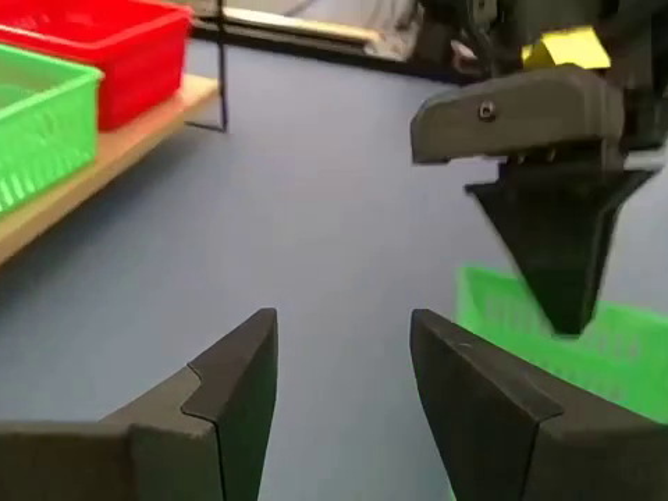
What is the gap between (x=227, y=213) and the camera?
0.346m

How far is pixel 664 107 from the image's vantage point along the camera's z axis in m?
0.170

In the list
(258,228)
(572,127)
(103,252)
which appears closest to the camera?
(572,127)

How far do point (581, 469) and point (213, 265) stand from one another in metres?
0.272

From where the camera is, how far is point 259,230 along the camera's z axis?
336 mm

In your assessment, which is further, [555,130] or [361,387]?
[361,387]

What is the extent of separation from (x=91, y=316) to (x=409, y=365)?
0.186m

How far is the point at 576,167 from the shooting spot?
0.168 metres

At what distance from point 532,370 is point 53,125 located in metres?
0.269

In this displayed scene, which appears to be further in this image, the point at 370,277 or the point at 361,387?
the point at 370,277

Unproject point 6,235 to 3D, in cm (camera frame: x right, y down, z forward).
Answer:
(-17.9, -0.8, 23.1)

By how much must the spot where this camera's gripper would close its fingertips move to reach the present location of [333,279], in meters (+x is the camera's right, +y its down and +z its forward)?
(-0.002, -0.001, 0.195)

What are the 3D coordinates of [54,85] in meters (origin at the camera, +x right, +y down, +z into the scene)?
(-0.180, -0.107, 0.276)

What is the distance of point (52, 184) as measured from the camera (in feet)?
0.867

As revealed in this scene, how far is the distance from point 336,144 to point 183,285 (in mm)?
240

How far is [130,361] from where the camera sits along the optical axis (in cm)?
23.3

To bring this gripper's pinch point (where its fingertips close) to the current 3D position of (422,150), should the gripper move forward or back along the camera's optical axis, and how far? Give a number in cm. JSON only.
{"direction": "forward", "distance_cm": 3.8}

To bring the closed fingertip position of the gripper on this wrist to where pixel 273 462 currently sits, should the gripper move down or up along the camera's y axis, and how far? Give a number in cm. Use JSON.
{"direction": "down", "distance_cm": 7.7}

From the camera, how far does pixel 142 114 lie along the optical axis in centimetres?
34.8

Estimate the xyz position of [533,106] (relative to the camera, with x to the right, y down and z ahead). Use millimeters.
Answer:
(55, -40, 130)

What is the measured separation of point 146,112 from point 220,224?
0.114 meters

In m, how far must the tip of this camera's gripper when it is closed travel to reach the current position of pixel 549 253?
0.121

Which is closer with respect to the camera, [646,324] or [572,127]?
[572,127]

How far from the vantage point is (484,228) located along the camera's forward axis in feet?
1.223

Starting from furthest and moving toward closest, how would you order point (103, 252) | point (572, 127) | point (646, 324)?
point (103, 252), point (646, 324), point (572, 127)

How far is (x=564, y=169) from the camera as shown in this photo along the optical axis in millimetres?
170

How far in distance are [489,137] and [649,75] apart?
0.073 metres
